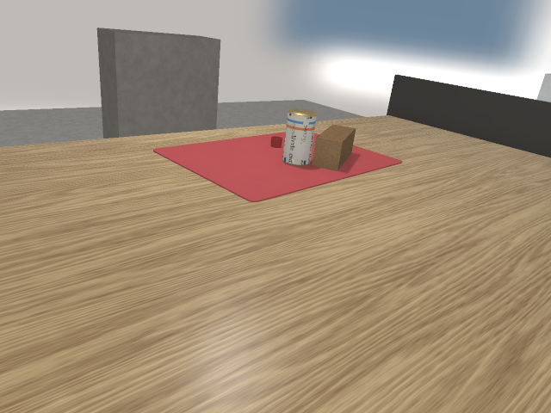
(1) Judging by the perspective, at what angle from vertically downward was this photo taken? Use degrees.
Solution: 67
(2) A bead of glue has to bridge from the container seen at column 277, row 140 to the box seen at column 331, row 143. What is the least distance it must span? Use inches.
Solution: 4.4
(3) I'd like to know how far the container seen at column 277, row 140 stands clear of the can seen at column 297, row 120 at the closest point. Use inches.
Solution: 3.3
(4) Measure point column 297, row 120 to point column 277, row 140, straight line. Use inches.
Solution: 6.6
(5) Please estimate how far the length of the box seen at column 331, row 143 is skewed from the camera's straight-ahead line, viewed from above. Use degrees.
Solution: 18
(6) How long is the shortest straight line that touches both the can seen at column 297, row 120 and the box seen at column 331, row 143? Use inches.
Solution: 0.3
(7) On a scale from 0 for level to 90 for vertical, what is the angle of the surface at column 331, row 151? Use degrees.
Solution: 90
